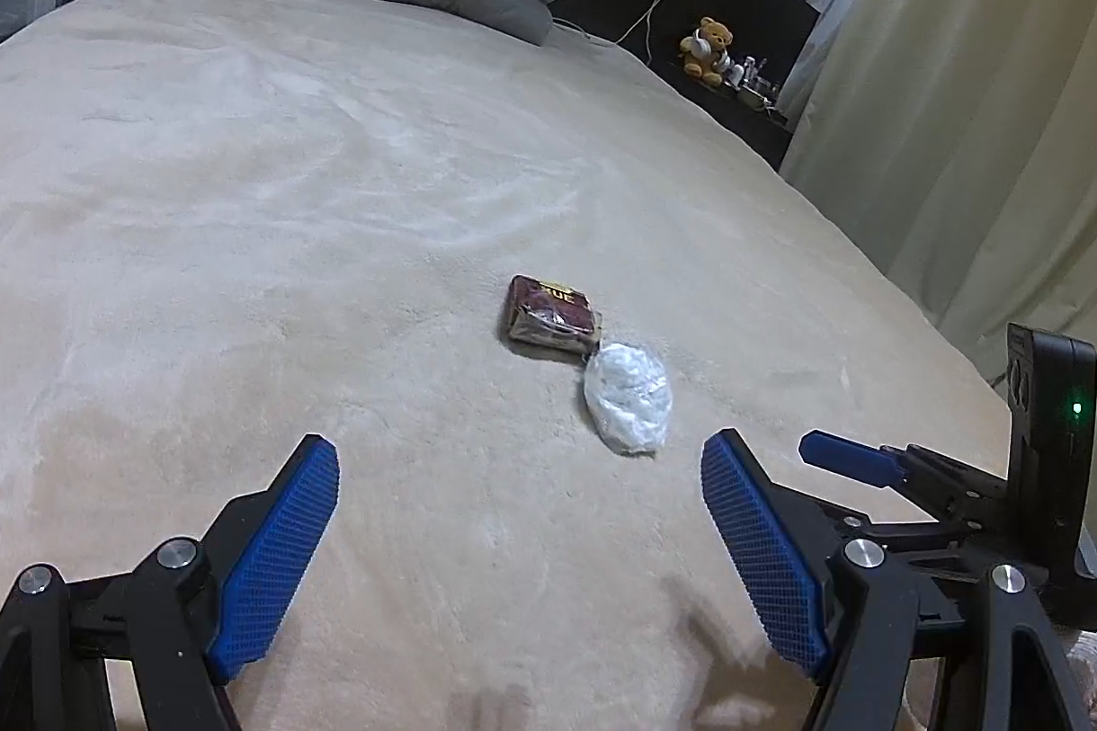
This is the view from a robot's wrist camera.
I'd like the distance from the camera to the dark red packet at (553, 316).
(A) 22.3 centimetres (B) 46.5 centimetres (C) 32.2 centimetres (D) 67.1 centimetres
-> C
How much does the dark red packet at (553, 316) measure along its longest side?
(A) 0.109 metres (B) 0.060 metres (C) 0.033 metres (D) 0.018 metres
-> B
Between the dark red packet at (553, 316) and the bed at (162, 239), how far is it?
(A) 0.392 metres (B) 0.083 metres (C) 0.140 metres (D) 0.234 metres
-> D
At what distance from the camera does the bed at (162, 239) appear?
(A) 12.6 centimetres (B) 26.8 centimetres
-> B
